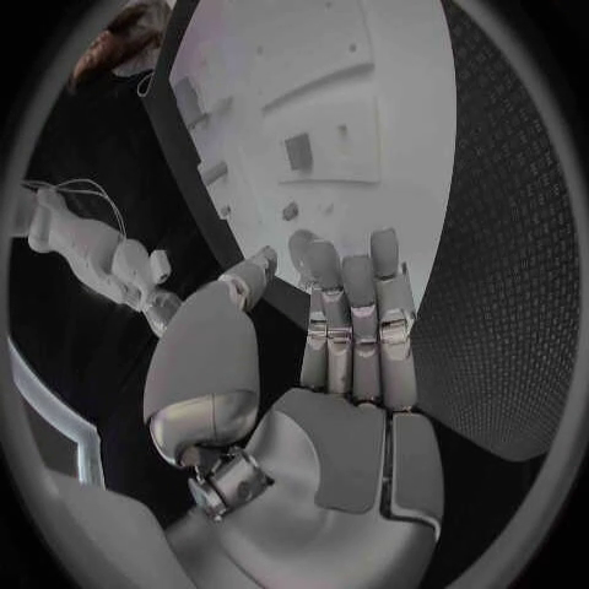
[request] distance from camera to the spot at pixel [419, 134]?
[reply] 2.8 in
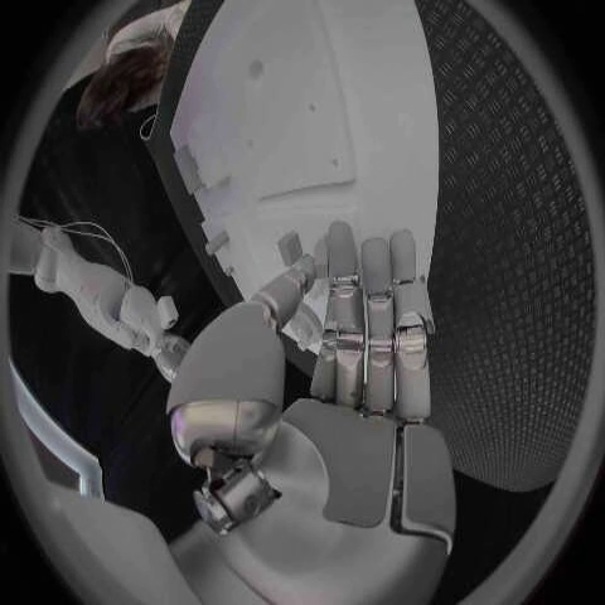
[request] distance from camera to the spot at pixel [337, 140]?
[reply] 3.3 in
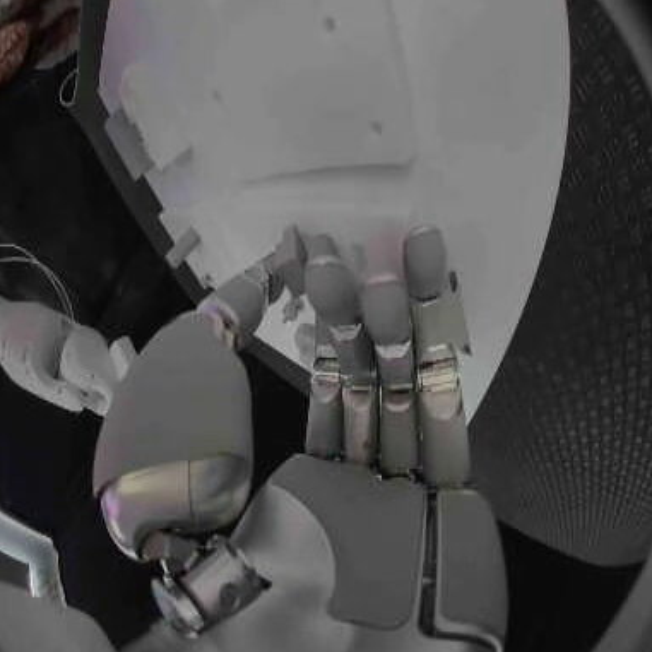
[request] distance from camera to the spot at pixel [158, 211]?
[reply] 11.5 in
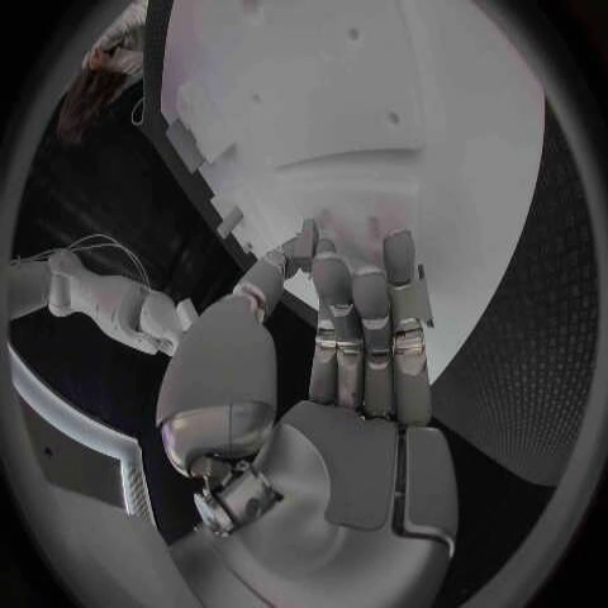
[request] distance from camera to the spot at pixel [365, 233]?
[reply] 4.1 in
